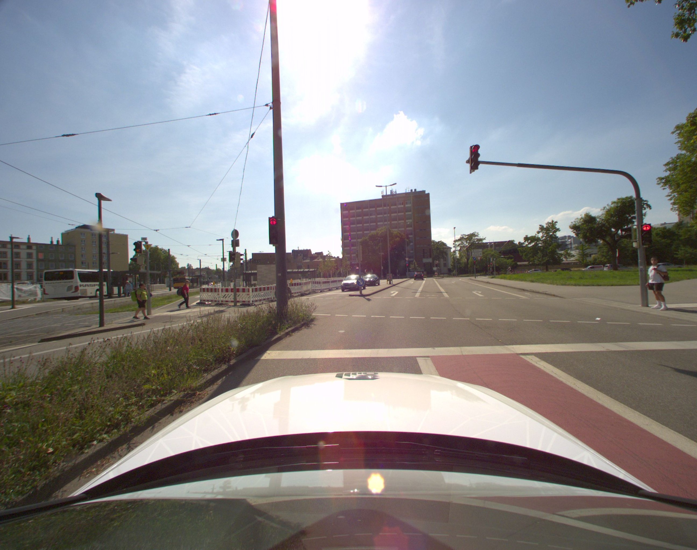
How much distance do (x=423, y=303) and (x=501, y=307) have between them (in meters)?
3.34

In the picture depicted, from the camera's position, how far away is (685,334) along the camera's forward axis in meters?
5.91

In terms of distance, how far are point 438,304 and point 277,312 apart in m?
7.65

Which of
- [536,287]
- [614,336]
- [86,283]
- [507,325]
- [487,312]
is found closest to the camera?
[614,336]

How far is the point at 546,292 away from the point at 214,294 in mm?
22450

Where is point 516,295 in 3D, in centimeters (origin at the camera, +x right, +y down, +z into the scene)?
(986, 132, 1573)

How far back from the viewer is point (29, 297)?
2838 cm

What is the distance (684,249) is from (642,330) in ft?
292

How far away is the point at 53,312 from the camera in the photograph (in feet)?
52.4

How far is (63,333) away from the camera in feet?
28.8

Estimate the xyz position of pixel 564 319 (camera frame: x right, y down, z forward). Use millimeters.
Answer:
(6498, 1399, 8039)

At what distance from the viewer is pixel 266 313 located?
717cm

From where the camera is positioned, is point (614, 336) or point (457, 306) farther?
point (457, 306)

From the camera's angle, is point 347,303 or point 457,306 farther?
point 347,303

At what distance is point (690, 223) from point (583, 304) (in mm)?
24424

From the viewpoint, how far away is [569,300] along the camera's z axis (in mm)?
12686

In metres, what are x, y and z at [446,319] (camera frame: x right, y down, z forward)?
(3.02, 1.48, 8.46)

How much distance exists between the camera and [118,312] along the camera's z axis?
14.9 m

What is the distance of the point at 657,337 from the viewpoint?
225 inches

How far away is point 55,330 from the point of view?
375 inches

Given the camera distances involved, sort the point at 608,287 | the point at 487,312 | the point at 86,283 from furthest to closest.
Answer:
1. the point at 86,283
2. the point at 608,287
3. the point at 487,312

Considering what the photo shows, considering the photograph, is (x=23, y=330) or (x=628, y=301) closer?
(x=23, y=330)

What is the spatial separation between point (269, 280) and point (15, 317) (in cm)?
1534
